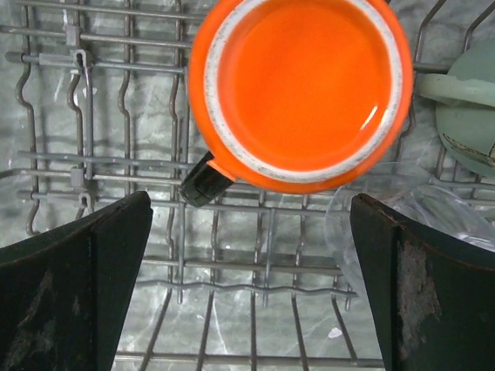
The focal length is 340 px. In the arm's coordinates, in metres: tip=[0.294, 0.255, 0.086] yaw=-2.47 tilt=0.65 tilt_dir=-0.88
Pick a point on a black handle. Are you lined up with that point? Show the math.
Black handle: pixel (206, 183)
Going straight down, the gripper lands at: (260, 157)
Offset right in the picture ≈ -0.024 m
Offset up in the picture ≈ 0.001 m
Picture right, in the arm's axes = (cos(yaw), sin(yaw)) = (cos(-2.47), sin(-2.47)) = (-0.783, -0.622)
Picture up, in the arm's axes = (-sin(yaw), cos(yaw)) = (0.622, -0.783)
Move = offset right × picture right + offset up × picture up = -0.024 × (-0.783, -0.622) + 0.001 × (0.622, -0.783) = (0.019, 0.014) m
Goal = tip + move = (0.294, 0.255) + (0.019, 0.014) = (0.313, 0.269) m
Length of the move = √(0.019² + 0.014²) = 0.024 m
Lined up (within 0.02 m)? 0.024 ≥ 0.02, so no
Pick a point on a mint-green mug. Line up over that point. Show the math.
Mint-green mug: pixel (489, 118)
Going straight down, the gripper lands at: (260, 157)
Offset right in the picture ≈ 0.120 m
Offset up in the picture ≈ 0.031 m
Picture right, in the arm's axes = (cos(yaw), sin(yaw)) = (cos(-2.47), sin(-2.47)) = (-0.783, -0.622)
Picture up, in the arm's axes = (-sin(yaw), cos(yaw)) = (0.622, -0.783)
Move = offset right × picture right + offset up × picture up = 0.120 × (-0.783, -0.622) + 0.031 × (0.622, -0.783) = (-0.075, -0.099) m
Goal = tip + move = (0.294, 0.255) + (-0.075, -0.099) = (0.219, 0.156) m
Length of the move = √((-0.075)² + (-0.099)²) = 0.124 m
Lined up already (within 0.02 m)? 0.124 ≥ 0.02, so no
